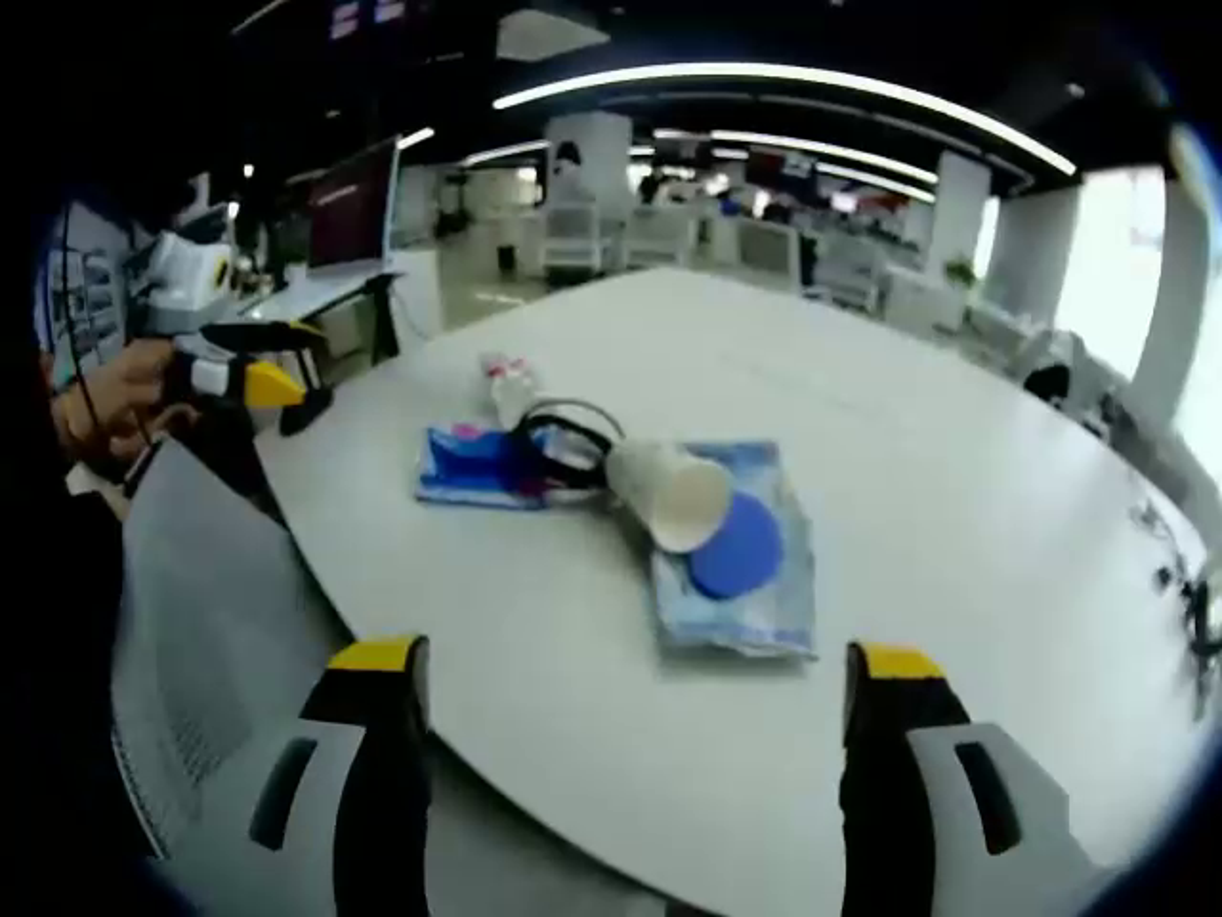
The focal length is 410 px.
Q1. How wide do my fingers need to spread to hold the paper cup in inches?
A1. Approx. 2.2 inches.

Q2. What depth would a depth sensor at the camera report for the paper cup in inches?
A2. Approx. 10.0 inches.

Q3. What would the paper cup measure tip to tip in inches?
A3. Approx. 3.6 inches.

